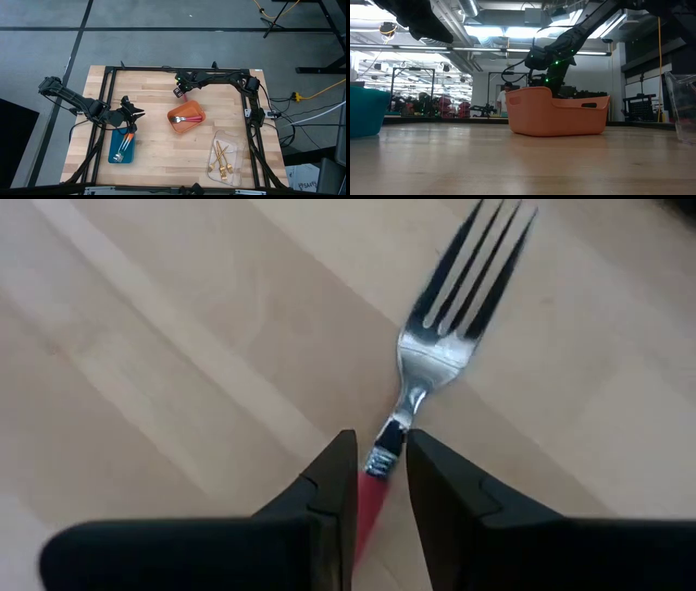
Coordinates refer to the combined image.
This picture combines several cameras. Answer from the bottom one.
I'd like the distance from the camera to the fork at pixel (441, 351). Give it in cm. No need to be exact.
13 centimeters

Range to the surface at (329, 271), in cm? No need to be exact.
14 centimeters

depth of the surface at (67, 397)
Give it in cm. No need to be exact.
14 centimeters

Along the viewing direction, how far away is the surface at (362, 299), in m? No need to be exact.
0.14 meters

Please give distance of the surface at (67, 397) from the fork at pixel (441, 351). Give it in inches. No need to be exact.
6 inches

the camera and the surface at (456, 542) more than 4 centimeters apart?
yes

